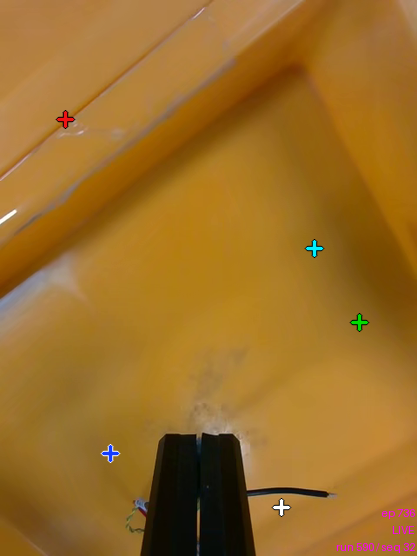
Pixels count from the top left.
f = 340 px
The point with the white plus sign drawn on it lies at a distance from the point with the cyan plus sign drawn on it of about 0.18 m.
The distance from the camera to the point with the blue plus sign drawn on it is 0.21 m.
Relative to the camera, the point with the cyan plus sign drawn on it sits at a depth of 0.18 m.
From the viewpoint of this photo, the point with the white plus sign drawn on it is 0.23 m away.
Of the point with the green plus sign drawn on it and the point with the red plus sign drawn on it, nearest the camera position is the point with the red plus sign drawn on it.
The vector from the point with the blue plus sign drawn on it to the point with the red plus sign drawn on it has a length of 0.19 m.
